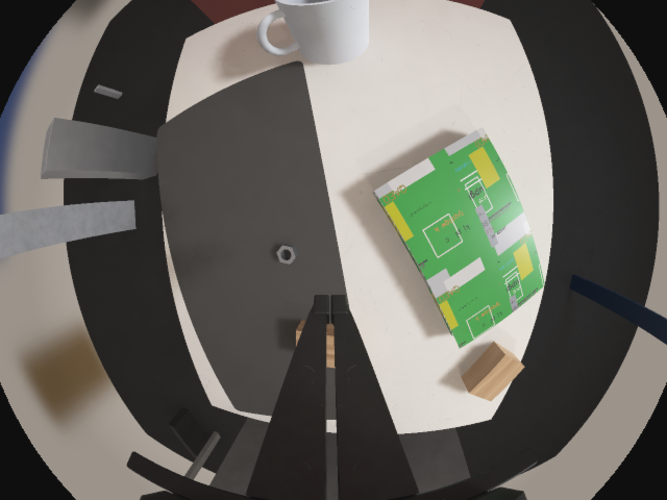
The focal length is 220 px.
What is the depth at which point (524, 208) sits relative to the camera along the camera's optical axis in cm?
20.1

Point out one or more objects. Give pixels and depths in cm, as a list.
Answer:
- book [466,234]: 19.1 cm
- block [492,372]: 20.8 cm
- nut [282,255]: 24.6 cm
- mug [321,29]: 13.7 cm

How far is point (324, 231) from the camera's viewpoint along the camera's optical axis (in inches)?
9.42

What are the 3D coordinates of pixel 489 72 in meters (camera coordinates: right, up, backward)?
(0.202, 0.230, -0.172)

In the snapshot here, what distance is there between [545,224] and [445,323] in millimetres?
193

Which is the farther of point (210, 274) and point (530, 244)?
point (210, 274)

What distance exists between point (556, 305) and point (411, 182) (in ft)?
6.020

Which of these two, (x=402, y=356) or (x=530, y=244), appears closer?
(x=530, y=244)

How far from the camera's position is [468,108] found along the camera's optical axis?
0.190 metres

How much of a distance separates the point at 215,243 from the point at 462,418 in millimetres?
488

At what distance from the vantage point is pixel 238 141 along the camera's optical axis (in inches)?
9.14

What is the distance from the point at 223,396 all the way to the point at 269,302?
0.826 feet

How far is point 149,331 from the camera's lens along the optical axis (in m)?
1.541

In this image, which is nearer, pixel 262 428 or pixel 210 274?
pixel 210 274

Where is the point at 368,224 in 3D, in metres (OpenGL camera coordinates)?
(0.037, 0.027, -0.232)

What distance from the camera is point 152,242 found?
1331 millimetres

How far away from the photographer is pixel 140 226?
4.360 ft

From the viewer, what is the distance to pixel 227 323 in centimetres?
28.1
